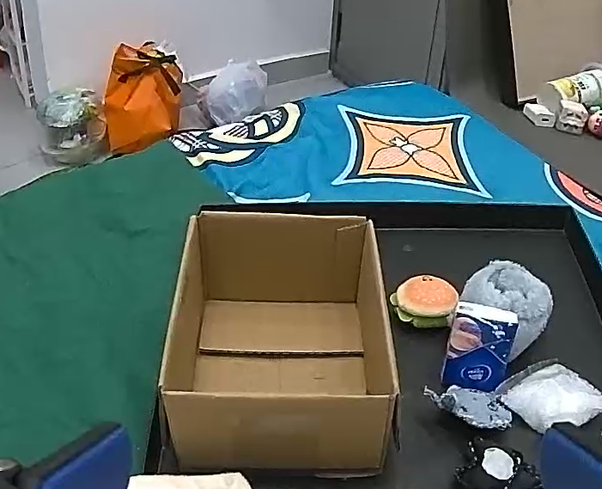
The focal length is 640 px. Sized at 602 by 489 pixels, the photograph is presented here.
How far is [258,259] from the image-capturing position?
545mm

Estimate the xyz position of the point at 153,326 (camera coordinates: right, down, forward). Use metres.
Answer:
(-0.137, 0.074, 0.576)

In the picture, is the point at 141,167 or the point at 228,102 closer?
the point at 141,167

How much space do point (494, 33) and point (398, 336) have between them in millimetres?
646

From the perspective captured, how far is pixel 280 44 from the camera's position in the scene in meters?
1.909

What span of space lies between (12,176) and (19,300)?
108.3 cm

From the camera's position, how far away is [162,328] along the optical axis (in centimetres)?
57.4

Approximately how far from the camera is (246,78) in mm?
1660

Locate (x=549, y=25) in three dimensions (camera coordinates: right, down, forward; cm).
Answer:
(42.8, -38.8, 101.4)

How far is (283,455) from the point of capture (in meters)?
0.414

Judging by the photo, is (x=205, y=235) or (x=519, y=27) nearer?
(x=205, y=235)

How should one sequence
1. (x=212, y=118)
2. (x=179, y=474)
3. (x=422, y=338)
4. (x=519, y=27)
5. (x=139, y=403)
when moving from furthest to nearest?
(x=212, y=118), (x=519, y=27), (x=422, y=338), (x=139, y=403), (x=179, y=474)

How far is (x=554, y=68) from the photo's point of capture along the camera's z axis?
40.35 inches

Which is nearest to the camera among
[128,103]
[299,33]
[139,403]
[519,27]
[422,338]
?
[139,403]

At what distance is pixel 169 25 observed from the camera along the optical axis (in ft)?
5.464

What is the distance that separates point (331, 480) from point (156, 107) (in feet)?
4.156

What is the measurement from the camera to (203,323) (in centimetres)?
55.8

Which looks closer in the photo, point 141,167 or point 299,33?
point 141,167

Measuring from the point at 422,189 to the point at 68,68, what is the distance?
1194 millimetres

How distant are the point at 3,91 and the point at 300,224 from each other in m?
1.765

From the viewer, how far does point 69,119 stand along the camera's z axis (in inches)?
58.77

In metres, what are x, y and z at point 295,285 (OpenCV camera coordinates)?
(-0.005, 0.036, 0.562)

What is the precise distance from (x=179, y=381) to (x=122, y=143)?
4.007 ft
